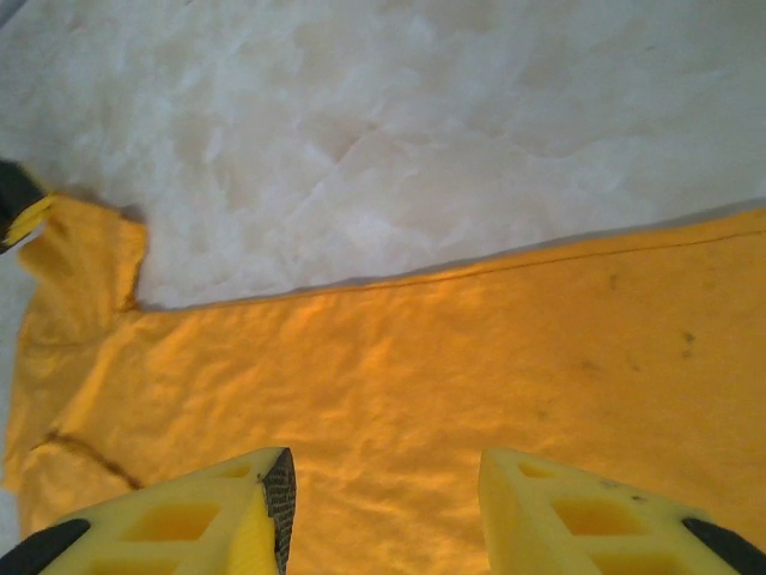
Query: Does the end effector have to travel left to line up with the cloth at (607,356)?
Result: No
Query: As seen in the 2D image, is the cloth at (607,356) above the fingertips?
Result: Yes
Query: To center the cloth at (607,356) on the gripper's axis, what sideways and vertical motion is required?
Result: Right: 9 centimetres / down: 4 centimetres
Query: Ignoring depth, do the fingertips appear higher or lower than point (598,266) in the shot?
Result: Lower
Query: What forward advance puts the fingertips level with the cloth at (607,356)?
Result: Approximately 9 centimetres
